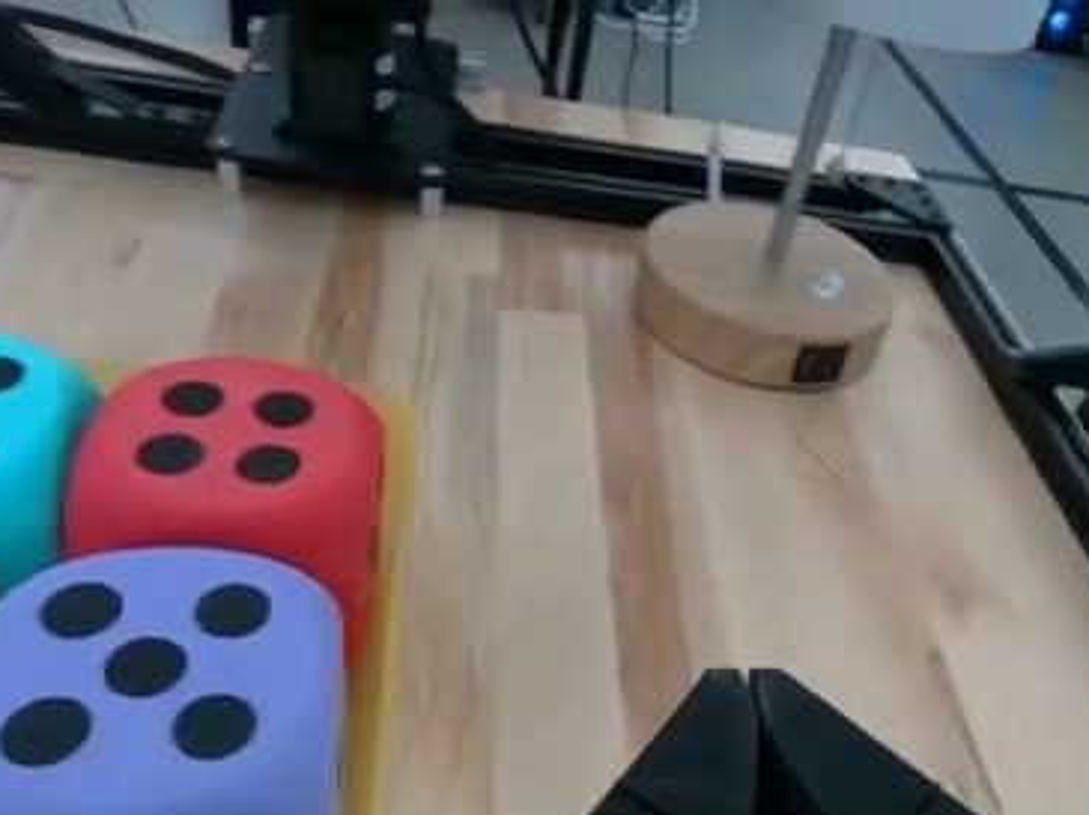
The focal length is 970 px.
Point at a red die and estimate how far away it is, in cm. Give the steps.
Position in the image: (231, 449)
Endpoints: (89, 427), (378, 532)
Size in the image = √((378 - 89)² + (532 - 427)²) = 307 px
Physical size ≈ 8.3 cm
Depth = focal length · physical size / size in the image = 970 · 8.3 / 307 = 26.2 cm
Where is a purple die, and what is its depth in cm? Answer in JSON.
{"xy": [138, 720], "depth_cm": 20.6}
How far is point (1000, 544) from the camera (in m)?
0.441
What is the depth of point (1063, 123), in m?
3.700
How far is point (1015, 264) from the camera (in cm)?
272.3
